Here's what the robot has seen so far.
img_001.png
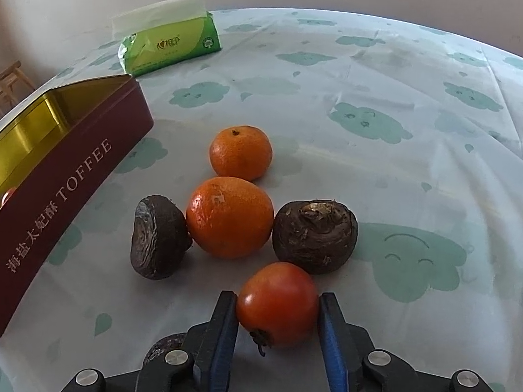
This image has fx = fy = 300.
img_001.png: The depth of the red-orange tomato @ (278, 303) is 103 millimetres.
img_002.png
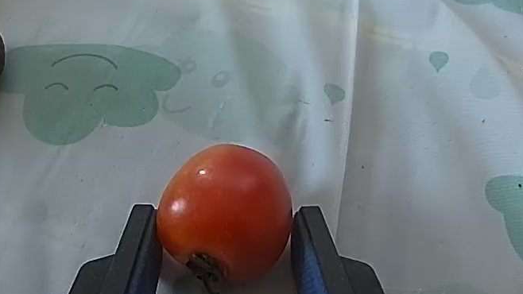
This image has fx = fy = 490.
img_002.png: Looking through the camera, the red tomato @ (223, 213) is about 103 millimetres away.
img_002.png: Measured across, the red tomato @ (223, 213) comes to 32 millimetres.
